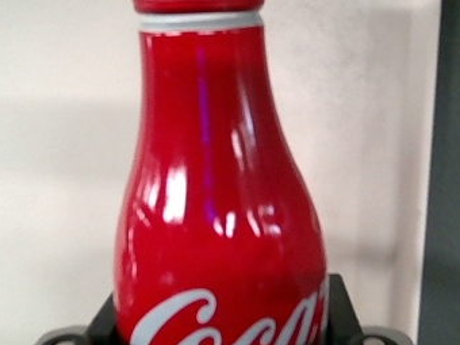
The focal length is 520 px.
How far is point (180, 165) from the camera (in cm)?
9.9
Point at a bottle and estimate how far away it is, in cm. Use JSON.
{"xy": [221, 282], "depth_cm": 9.9}
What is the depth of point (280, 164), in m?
0.106
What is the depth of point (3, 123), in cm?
23.9
